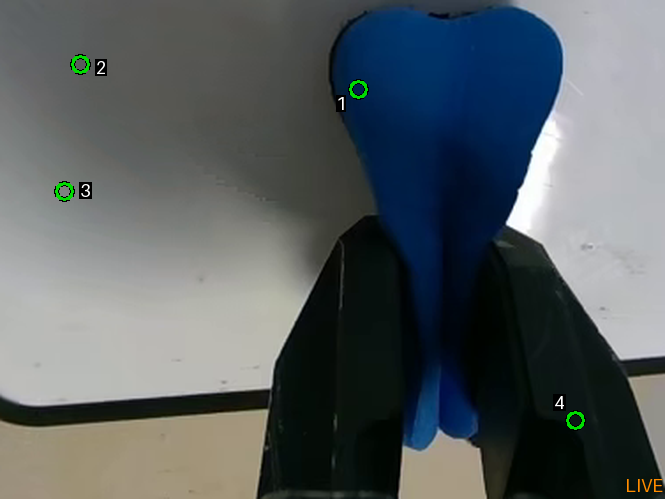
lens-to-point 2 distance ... 119 mm
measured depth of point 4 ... 79 mm
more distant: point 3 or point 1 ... point 3
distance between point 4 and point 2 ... 96 mm
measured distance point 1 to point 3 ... 62 mm
